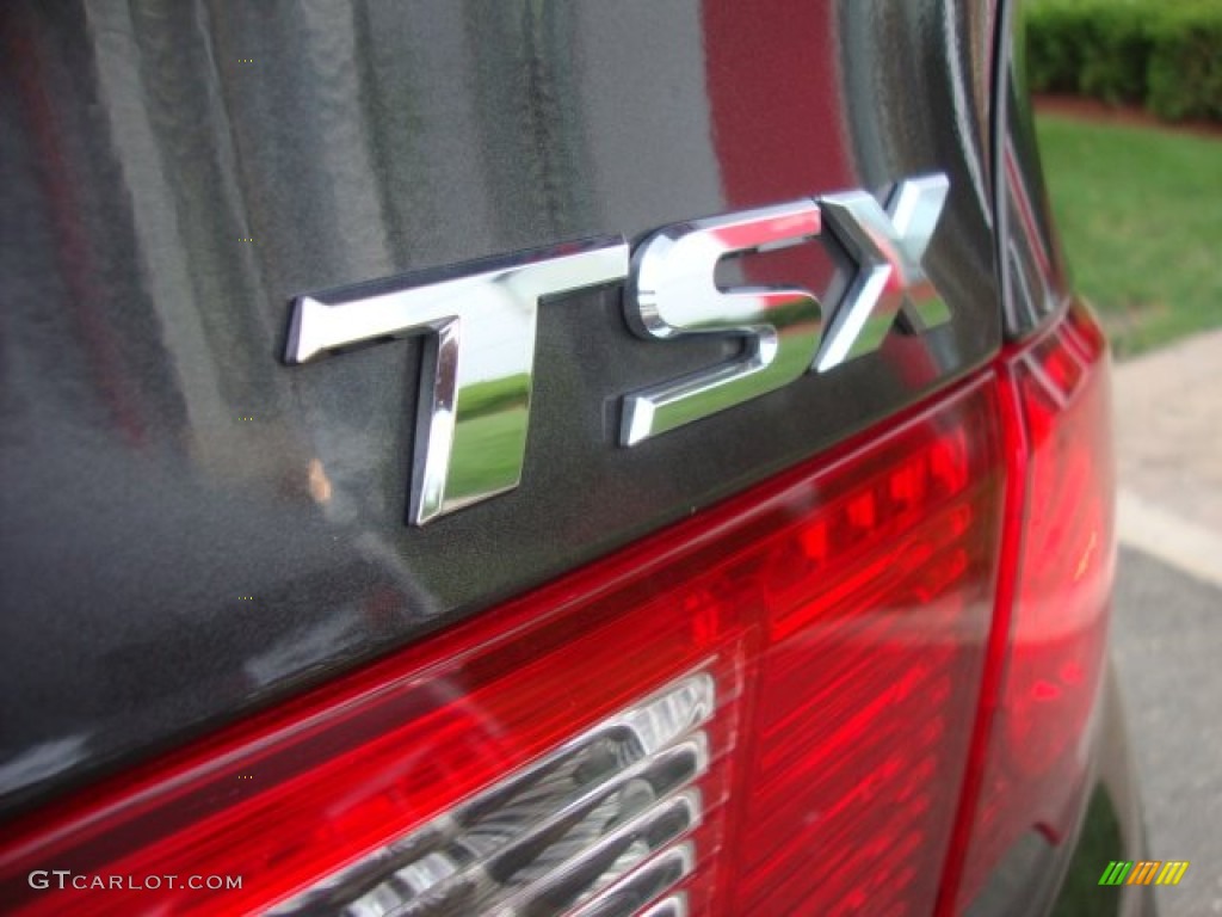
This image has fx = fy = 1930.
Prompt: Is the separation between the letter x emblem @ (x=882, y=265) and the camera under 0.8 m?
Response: yes

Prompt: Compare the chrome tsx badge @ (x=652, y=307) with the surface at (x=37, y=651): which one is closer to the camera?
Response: the surface at (x=37, y=651)

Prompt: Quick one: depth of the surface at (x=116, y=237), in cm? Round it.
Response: 27 cm

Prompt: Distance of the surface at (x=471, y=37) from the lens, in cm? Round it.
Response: 29 cm

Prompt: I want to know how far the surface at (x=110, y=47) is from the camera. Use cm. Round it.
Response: 26 cm

